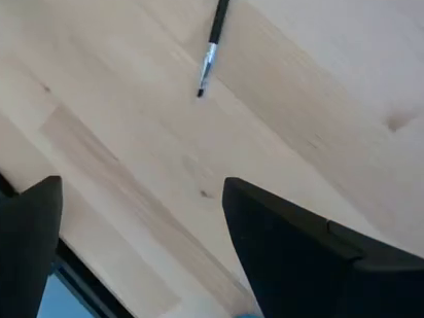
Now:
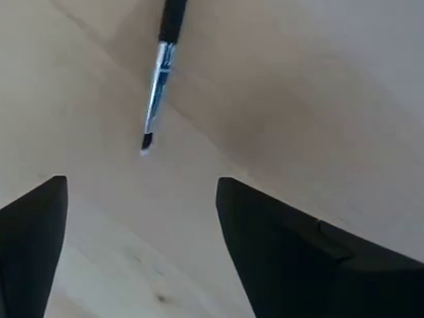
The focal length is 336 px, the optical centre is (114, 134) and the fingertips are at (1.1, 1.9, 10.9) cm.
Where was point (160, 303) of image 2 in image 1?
[202, 195]
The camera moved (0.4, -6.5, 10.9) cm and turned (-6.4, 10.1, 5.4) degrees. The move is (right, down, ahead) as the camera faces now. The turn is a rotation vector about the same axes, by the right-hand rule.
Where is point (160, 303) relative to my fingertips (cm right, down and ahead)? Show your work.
Same point in image 1: (202, 195)
Lens distortion: small
Without the rotation = (202, 195) rotated by (6.4, -10.1, -5.4) degrees = (144, 150)
Parallax in y = 150 - 303 = -153 px
Pixels from centre = 150 - 134 = 16 px
Depth = (focal length * move down - pixels from centre * move ahead) / parallax = (336 * (-6.5) - 16 * 10.9) / (-153) = (-2184 - 174.4) / (-153) = -2358.4 / (-153) = 15.4 cm
Right of the camera = (x - centre x) * depth / focal length = (160 - 114) * 15.4 / 336 = 2.1 cm
Down from the camera = (y - centre y) * depth / focal length = (303 - 134) * 15.4 / 336 = 7.7 cm
Offset = (right, down, depth) - fingertips = (2.1, 7.7, 15.4) - (1.1, 1.9, 10.9) = (1.0, 5.8, 4.5) cm
If I closed now, would that point be between the fingertips? no
